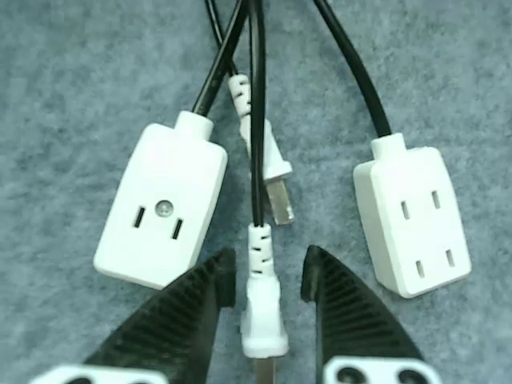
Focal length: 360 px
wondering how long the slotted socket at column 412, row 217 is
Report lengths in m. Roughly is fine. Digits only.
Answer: 0.06
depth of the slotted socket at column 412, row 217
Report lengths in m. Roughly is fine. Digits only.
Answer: 0.13
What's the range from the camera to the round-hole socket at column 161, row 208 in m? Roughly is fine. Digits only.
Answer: 0.12
